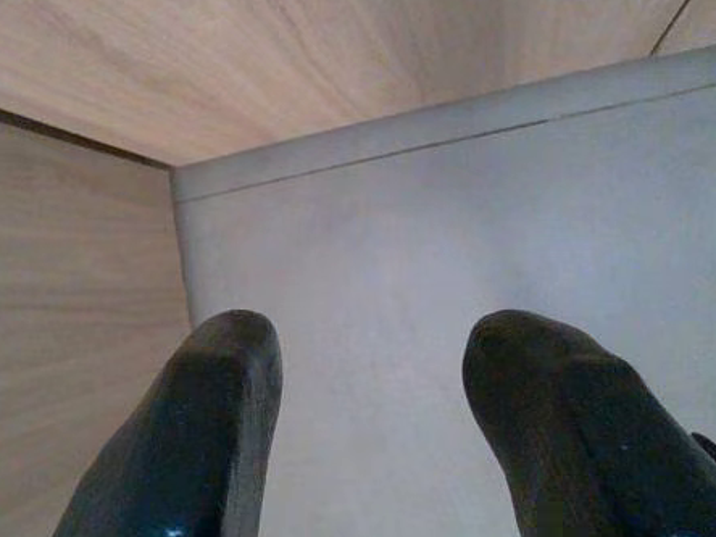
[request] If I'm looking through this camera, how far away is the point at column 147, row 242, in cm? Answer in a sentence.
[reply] Seen from the camera, the point at column 147, row 242 lies at a depth of 68.0 centimeters.
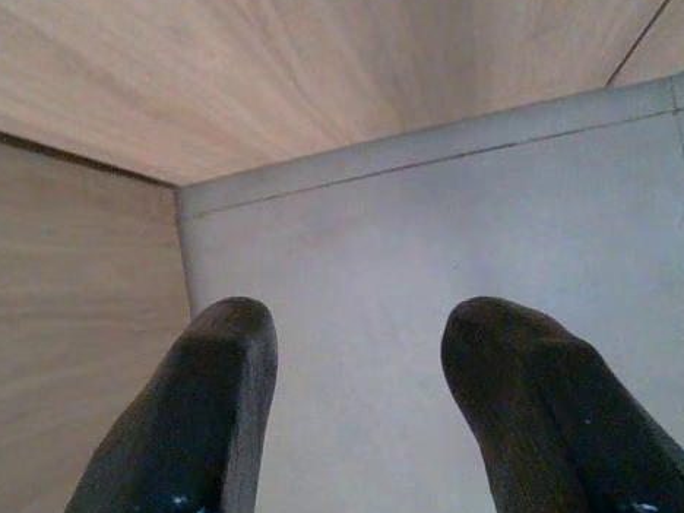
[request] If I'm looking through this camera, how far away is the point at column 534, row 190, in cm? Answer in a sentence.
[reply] Seen from the camera, the point at column 534, row 190 lies at a depth of 67.7 centimeters.
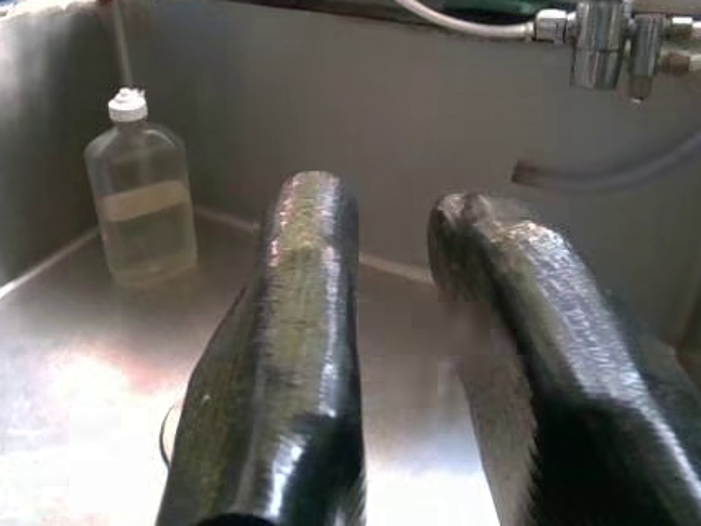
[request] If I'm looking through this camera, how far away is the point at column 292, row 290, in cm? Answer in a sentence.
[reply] Seen from the camera, the point at column 292, row 290 lies at a depth of 6.6 centimeters.
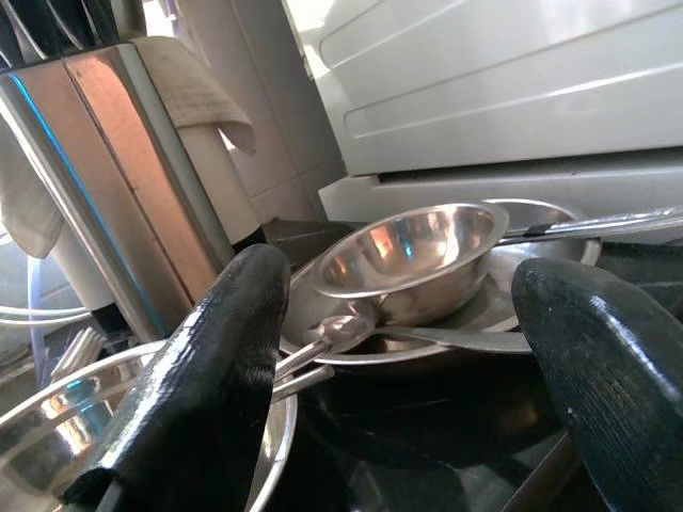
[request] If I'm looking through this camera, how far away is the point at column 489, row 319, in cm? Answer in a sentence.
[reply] Seen from the camera, the point at column 489, row 319 lies at a depth of 23.2 centimeters.
